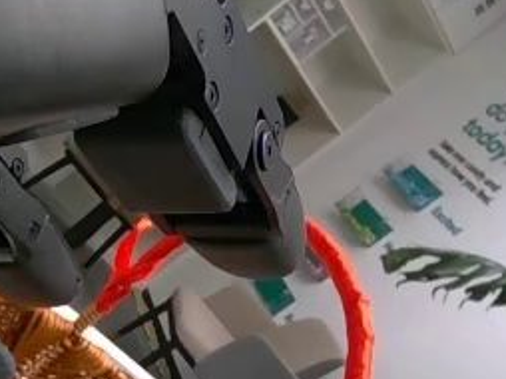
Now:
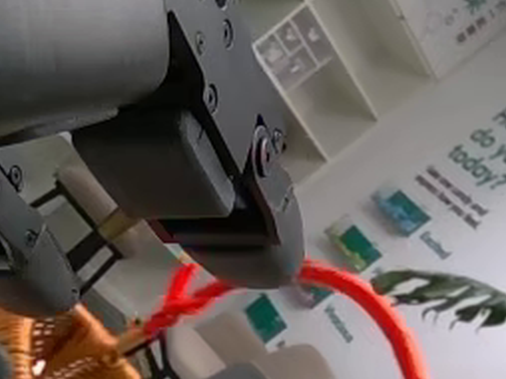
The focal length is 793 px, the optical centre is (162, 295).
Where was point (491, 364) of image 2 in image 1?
[499, 343]
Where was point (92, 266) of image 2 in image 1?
[100, 237]
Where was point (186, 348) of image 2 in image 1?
[193, 319]
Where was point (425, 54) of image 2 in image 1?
[442, 26]
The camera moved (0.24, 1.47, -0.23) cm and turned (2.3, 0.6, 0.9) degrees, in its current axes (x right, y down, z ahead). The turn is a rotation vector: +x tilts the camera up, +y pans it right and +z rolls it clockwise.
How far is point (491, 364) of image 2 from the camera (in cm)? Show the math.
In image 1: (499, 343)
Lens distortion: small
Without the rotation = (499, 343) rotated by (-2.3, -0.6, -0.9) degrees = (491, 370)
Shift in y = 370 - 364 = 6 px, too small to triangulate
Depth by eye ≈ 303.3 cm
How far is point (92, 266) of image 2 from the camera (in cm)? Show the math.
In image 1: (100, 237)
Lens distortion: small
Without the rotation = (100, 237) rotated by (-2.3, -0.6, -0.9) degrees = (91, 270)
Shift in y = 270 - 266 = 4 px, too small to triangulate
Depth by eye ≈ 381.5 cm
